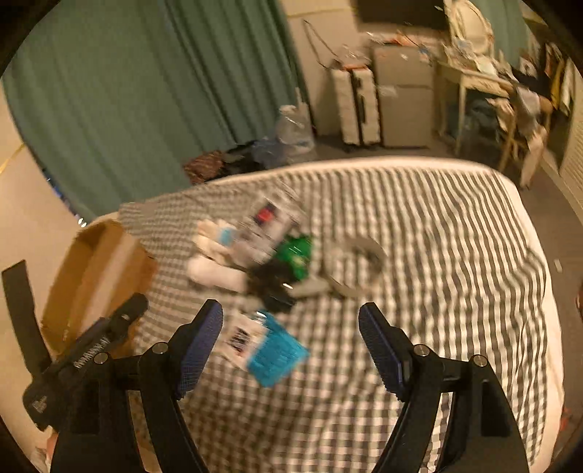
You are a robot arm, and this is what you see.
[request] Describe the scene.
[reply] A bed with a black-and-white patterned cover has a small pile of mixed items on it, including a roll of tape and something teal. Black gripper fingers reach in from the bottom, and an open cardboard box is at the left. Green curtains hang behind, with a suitcase-like object and a small table with a round mirror in the background.
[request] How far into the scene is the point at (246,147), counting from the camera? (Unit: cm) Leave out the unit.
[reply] 206.7
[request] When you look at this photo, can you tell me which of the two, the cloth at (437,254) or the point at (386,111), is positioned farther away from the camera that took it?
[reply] point at (386,111)
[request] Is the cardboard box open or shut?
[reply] The cardboard box is open.
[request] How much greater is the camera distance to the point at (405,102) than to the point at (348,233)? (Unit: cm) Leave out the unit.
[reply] 82.9
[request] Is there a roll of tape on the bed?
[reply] Yes, there is a roll of tape on the bed.
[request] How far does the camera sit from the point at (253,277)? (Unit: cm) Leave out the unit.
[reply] 28.2
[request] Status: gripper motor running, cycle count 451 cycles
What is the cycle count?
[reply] 451 cycles
